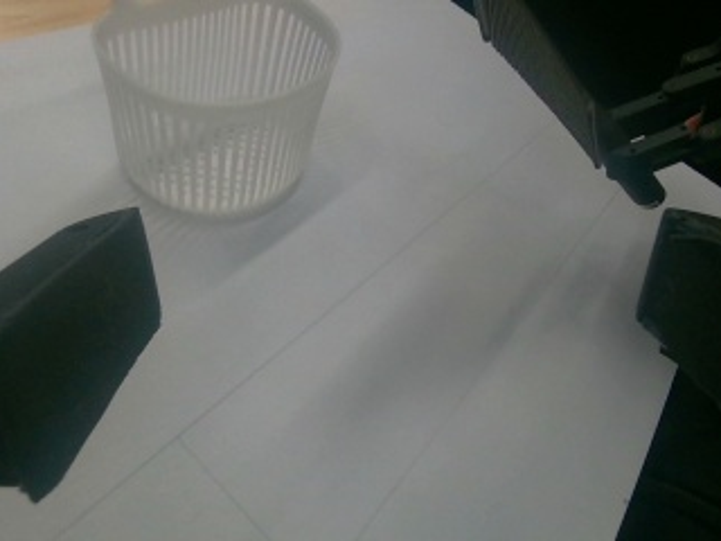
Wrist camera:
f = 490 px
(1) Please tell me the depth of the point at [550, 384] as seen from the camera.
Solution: Estimated at 31.0 cm.
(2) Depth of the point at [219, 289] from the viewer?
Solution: Approximately 28.2 cm.
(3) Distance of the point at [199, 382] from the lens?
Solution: Maybe 24.8 cm.
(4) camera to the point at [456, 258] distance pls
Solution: Looks like 35.0 cm.
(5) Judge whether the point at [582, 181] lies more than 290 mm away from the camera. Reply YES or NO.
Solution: YES
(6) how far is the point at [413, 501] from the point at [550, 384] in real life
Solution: 12.4 cm or so.
